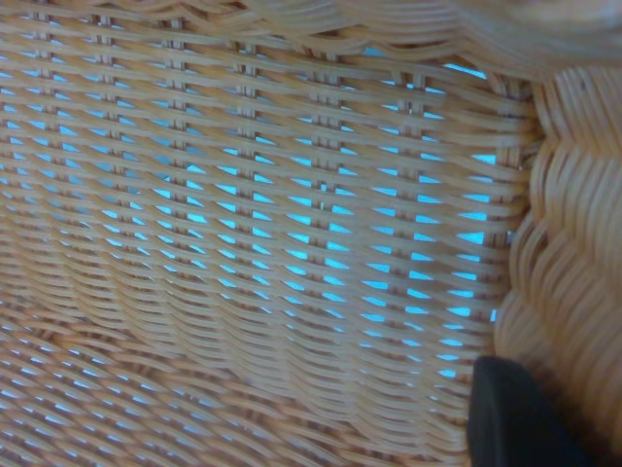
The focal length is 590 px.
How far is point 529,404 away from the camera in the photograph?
10.1cm

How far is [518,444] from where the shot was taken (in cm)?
9.0

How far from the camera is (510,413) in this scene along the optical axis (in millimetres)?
99
